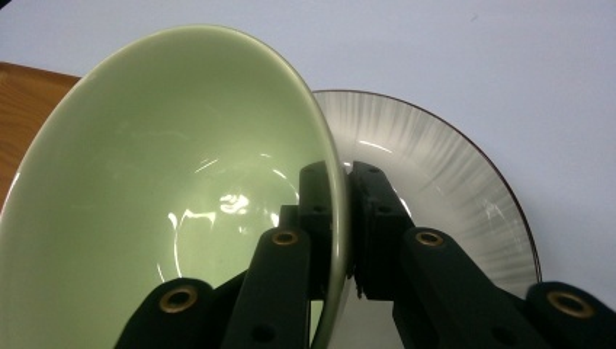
In the real scene, the plate located at 451,189 and the bowl located at 173,197 are separated by 14.9 centimetres, point to point.
distance from the surface at 571,58 to the surface at 169,271 is roughly 26.4 centimetres
Along the camera's viewing axis, the plate located at 451,189 is 15.0 centimetres out.
Ranking the surface at 272,26 and the surface at 346,115 by depth, the farther comes out as the surface at 272,26.
In this image, the bowl located at 173,197 is behind the surface at 458,240 by roughly 3.6 centimetres.
The depth of the surface at 227,169 is 18.1 centimetres.
The vector from the surface at 346,115 to the surface at 458,240 has a length of 8.7 centimetres.
